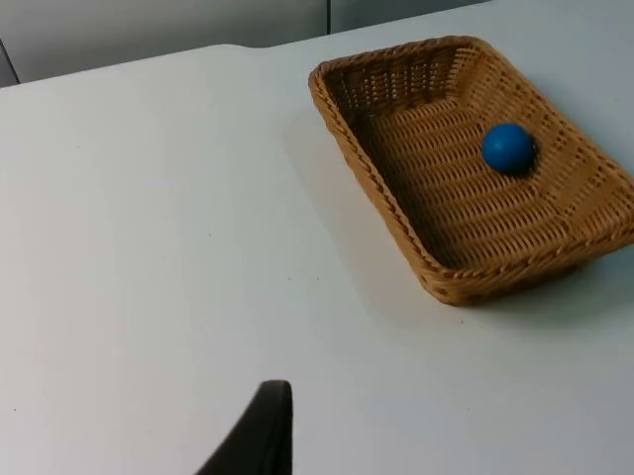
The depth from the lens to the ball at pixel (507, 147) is 56.4 centimetres.
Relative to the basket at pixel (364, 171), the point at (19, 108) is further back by 16.7 centimetres.
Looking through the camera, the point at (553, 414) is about 41.7 centimetres away.
